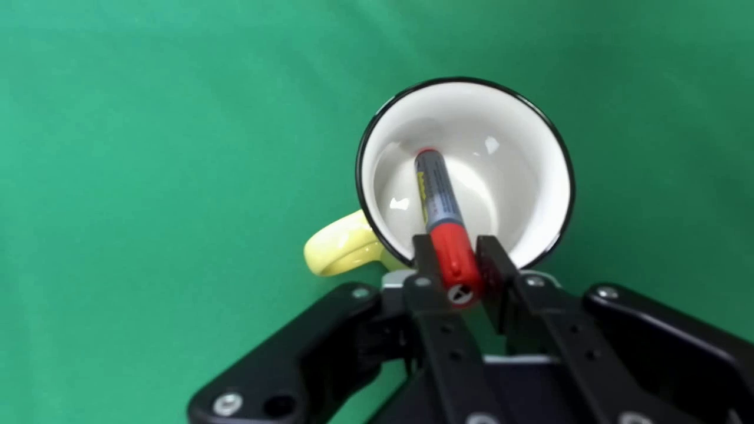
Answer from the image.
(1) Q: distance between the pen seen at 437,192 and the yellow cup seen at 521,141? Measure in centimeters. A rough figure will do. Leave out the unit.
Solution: 4
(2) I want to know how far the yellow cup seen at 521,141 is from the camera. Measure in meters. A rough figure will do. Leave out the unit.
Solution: 0.19
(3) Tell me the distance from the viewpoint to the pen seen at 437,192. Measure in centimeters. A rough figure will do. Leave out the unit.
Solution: 18
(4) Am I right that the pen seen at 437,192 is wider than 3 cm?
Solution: no
